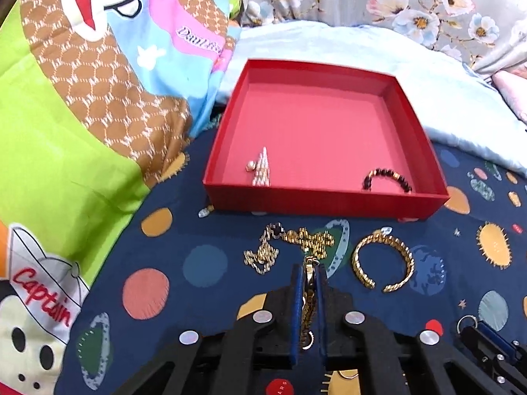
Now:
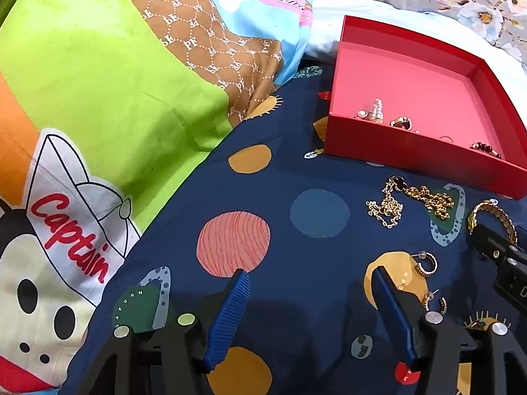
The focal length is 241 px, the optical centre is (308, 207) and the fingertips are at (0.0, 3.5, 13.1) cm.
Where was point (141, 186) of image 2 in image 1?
[83, 253]
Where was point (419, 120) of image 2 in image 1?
[309, 160]
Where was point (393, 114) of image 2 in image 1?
[281, 161]
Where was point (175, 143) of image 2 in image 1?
[102, 216]
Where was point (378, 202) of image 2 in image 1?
[254, 251]
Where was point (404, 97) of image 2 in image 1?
[298, 137]
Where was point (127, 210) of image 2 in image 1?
[76, 271]
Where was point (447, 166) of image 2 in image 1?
[330, 206]
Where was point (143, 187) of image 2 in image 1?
[85, 252]
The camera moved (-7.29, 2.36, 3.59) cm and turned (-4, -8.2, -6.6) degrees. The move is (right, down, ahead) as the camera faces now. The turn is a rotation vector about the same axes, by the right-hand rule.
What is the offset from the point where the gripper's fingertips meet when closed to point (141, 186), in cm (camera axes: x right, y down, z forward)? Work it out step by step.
In image 1: (83, 253)
Lens distortion: too large to triangulate
Depth ≈ 14.6 cm
Right of the camera ≈ -12.3 cm
Down from the camera ≈ -1.6 cm
Offset = (right, down, depth) - fingertips = (-12.3, -1.6, 14.6) - (0.0, 3.5, 13.1) = (-12.3, -5.1, 1.5) cm
Would closing now pinch that exact spot? no
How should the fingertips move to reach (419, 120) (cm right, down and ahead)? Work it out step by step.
In image 1: (309, 160)
Lens distortion: too large to triangulate
Depth ≈ 23.4 cm
Right of the camera ≈ 12.2 cm
Down from the camera ≈ -9.7 cm
Offset = (right, down, depth) - fingertips = (12.2, -9.7, 23.4) - (0.0, 3.5, 13.1) = (12.2, -13.2, 10.3) cm
Would closing now pinch that exact spot? no
